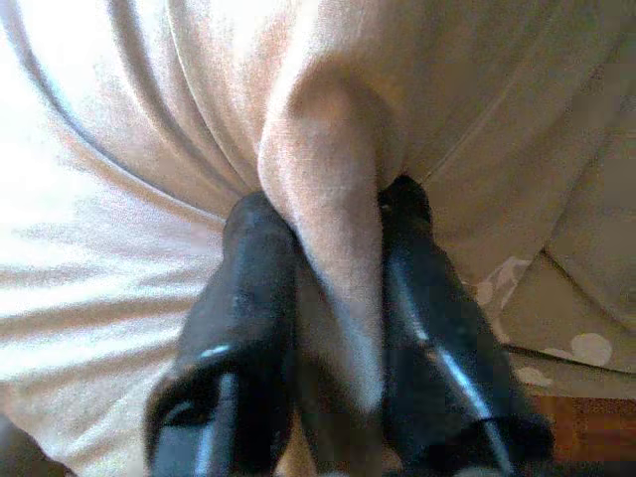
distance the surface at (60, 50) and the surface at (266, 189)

About 6.6 cm

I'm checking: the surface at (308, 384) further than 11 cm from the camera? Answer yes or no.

No

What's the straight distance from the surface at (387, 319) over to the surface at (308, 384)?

About 1.7 cm

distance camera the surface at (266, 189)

About 7.1 cm

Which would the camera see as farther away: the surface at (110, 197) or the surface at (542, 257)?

The surface at (542, 257)

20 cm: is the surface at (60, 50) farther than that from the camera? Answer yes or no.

No

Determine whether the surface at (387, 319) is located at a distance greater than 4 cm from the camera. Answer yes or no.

Yes

